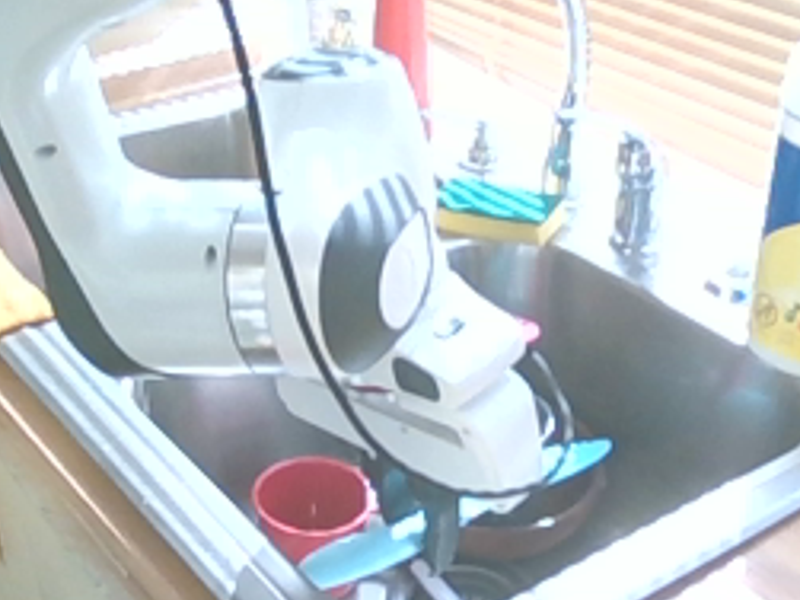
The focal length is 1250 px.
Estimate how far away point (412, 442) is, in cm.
74.8
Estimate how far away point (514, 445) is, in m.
0.70
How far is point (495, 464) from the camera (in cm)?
69.7
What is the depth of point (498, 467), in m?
0.70
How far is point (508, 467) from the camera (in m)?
0.70
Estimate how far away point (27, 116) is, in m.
0.52
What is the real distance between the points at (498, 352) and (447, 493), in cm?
13.6
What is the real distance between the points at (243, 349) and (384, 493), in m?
0.25
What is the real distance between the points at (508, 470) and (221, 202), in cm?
22.2
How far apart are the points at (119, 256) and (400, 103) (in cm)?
16.0
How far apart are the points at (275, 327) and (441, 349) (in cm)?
12.9
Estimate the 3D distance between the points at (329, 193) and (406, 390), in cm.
14.3
